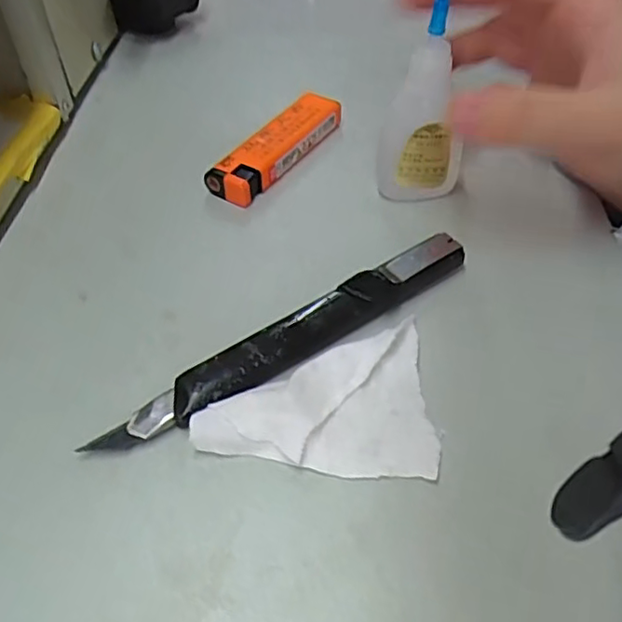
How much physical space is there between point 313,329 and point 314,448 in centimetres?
4.3

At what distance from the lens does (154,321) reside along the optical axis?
22.5cm

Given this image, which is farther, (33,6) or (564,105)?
(33,6)

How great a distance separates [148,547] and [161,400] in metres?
0.044

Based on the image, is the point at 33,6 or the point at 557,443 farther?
the point at 33,6

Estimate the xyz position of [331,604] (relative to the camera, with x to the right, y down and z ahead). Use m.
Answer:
(0.005, 0.076, 0.159)

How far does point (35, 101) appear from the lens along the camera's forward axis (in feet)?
0.956

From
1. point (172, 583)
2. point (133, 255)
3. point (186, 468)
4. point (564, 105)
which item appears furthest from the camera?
point (133, 255)

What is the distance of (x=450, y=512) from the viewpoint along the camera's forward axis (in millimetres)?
174

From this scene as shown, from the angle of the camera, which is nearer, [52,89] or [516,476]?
[516,476]

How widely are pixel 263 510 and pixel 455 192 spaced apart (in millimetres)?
163

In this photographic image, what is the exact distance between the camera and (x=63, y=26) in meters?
0.308

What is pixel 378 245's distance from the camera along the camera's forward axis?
0.254 m

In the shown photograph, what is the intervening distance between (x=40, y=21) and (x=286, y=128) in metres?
0.125

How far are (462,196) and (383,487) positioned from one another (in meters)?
0.144

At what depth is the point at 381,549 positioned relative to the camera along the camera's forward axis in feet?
0.551

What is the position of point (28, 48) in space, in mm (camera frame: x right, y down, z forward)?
(-129, -119, 281)

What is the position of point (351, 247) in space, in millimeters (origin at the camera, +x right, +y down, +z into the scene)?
(17, -26, 252)

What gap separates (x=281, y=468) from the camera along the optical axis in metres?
0.184

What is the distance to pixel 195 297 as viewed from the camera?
23.3 centimetres

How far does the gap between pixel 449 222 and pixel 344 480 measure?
13.1 centimetres

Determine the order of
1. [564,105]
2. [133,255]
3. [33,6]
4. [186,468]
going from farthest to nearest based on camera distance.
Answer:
1. [33,6]
2. [133,255]
3. [564,105]
4. [186,468]

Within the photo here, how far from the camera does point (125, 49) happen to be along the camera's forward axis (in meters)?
0.367
